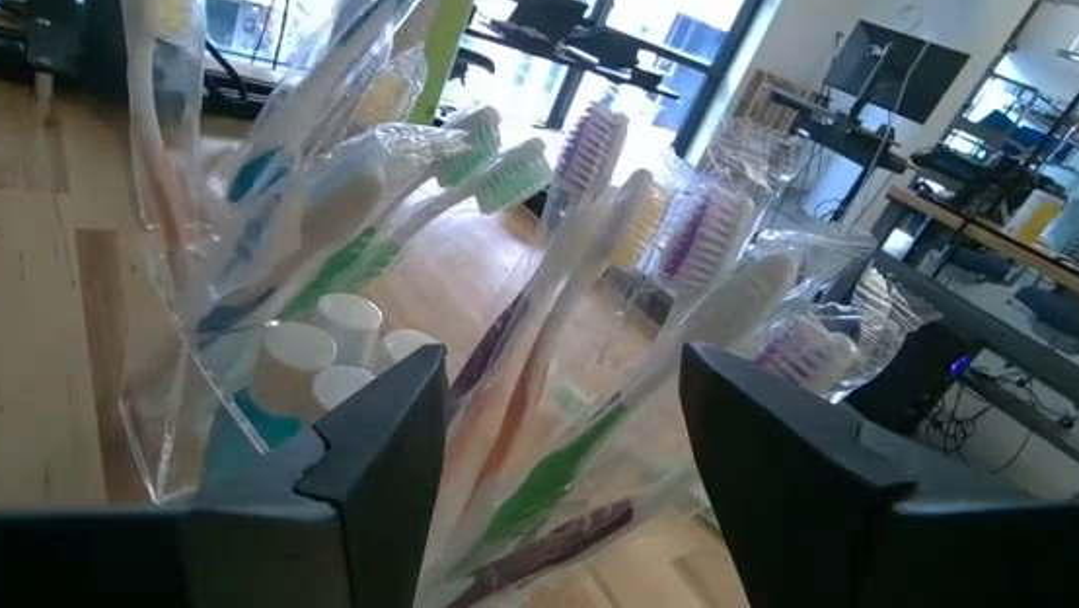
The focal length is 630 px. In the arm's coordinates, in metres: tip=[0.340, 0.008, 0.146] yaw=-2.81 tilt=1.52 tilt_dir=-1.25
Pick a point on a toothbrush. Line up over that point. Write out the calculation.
Toothbrush: at (733, 308)
Spot straight below the gripper: below the image
Offset right in the image: about 0.042 m
Offset up in the image: about 0.040 m
Image right, in the arm's axes = (cos(yaw), sin(yaw)) = (cos(-2.81), sin(-2.81)) = (-0.946, -0.326)
Image up, in the arm's axes = (-sin(yaw), cos(yaw)) = (0.326, -0.946)
Move = offset right * image right + offset up * image up = 0.042 * (-0.946, -0.326) + 0.040 * (0.326, -0.946) = (-0.027, -0.052) m
New position = tip + move = (0.340, 0.008) + (-0.027, -0.052) = (0.313, -0.044) m
Distance to move = sqrt((-0.027)^2 + (-0.052)^2) = 0.059 m
Already lined up (within 0.02 m)? 0.059 >= 0.02, so no
